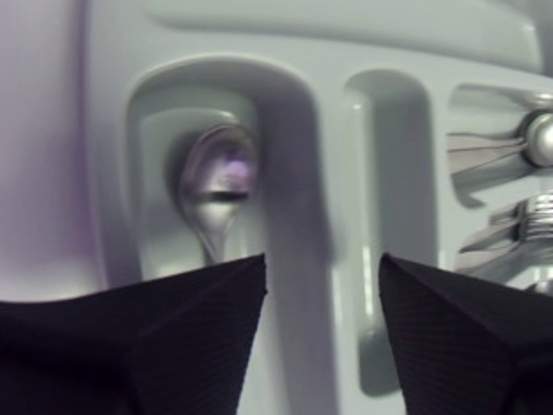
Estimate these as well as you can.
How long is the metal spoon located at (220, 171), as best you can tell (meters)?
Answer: Roughly 0.039 m
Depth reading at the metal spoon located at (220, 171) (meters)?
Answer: Roughly 0.132 m
